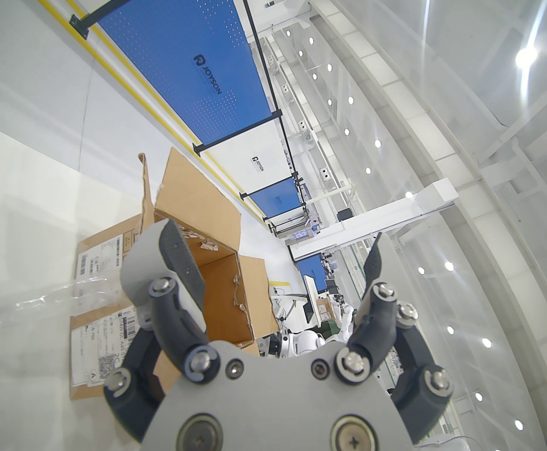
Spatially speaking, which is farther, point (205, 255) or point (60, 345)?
point (205, 255)

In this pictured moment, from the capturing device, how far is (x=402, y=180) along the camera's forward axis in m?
5.680

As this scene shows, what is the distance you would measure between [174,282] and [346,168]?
25.061 ft

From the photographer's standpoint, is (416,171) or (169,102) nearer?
(169,102)

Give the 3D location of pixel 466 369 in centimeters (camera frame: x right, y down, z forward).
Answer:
(497.1, 380.2, 487.5)

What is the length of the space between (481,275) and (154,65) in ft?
22.656

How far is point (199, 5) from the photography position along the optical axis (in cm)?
136.3

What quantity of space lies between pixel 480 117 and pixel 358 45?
163.62 inches

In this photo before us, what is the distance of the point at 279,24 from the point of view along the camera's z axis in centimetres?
677.7

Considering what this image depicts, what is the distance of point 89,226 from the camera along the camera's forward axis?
14.10 inches

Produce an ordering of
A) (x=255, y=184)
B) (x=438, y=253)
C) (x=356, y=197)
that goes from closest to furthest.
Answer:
(x=255, y=184), (x=438, y=253), (x=356, y=197)

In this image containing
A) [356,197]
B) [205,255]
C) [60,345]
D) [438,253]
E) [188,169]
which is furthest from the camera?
[356,197]

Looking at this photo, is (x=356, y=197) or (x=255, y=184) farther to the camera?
(x=356, y=197)

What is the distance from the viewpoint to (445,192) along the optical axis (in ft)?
14.311

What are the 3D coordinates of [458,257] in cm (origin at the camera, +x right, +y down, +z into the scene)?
(447.4, 79.1, 485.8)

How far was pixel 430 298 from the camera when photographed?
5668 millimetres

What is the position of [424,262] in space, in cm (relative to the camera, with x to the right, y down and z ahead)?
(424.6, 107.7, 582.3)

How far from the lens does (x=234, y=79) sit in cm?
190.3

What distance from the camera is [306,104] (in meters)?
7.511

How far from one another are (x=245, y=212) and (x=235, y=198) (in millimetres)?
438

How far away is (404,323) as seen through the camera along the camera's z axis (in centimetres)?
7.7

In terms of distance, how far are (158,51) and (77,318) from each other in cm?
213.0

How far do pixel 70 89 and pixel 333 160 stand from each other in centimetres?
708.5
